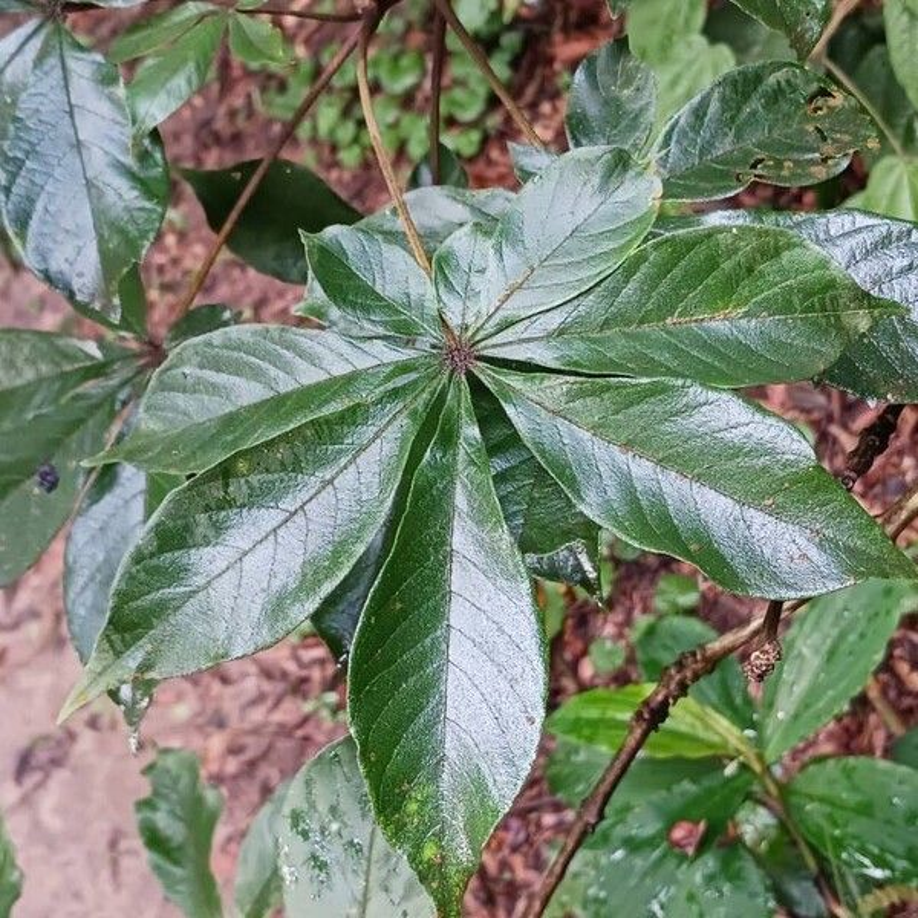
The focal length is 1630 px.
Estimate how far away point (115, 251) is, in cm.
61.0
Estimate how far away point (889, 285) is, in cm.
50.6
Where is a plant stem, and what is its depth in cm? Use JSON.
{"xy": [265, 167], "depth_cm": 68.5}
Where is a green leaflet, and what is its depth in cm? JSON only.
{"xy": [450, 664], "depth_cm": 46.5}
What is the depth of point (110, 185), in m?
0.618
